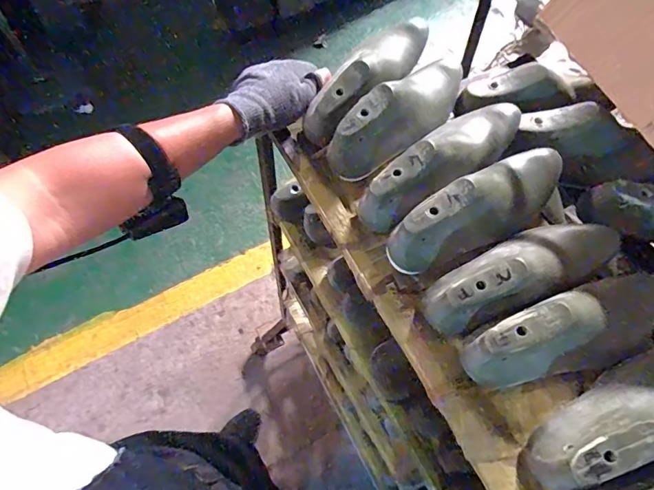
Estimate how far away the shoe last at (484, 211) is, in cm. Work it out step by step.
Edge pixels: (385, 250), (562, 173)
Physical size ≈ 20.2 cm
Size in pixels = √((562 - 385)² + (250 - 173)²) = 193 px
Focal length ≈ 450 px
Distance = focal length · physical size / size in pixels = 450 · 20.2 / 193 = 47.1 cm
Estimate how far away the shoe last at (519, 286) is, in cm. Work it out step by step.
Edge pixels: (423, 314), (613, 230)
Physical size ≈ 21.2 cm
Size in pixels = √((613 - 423)² + (314 - 230)²) = 208 px
Distance = focal length · physical size / size in pixels = 450 · 21.2 / 208 = 45.9 cm
